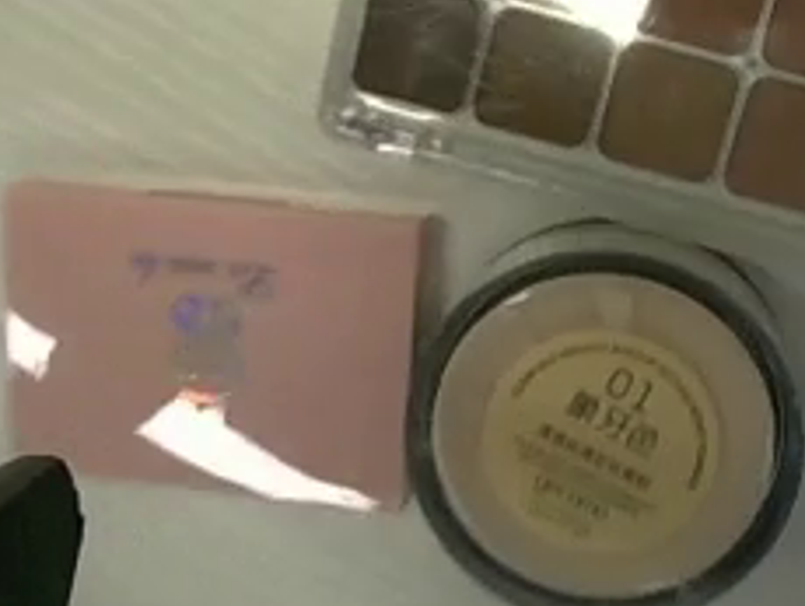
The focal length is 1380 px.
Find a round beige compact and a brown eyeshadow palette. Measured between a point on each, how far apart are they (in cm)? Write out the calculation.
Round beige compact: pixel (603, 429), depth ~ 21.4 cm
Brown eyeshadow palette: pixel (558, 22), depth ~ 22.0 cm
Difference across the image ~ 6.5 cm
Depth difference = 22.0 - 21.4 = 0.6 cm
Distance = sqrt(difference across the image**2 + depth difference**2) = sqrt(6.5**2 + 0.6**2) = 6.5 cm
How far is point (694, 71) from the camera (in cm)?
21.9
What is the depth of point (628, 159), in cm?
22.4
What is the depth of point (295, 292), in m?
0.234
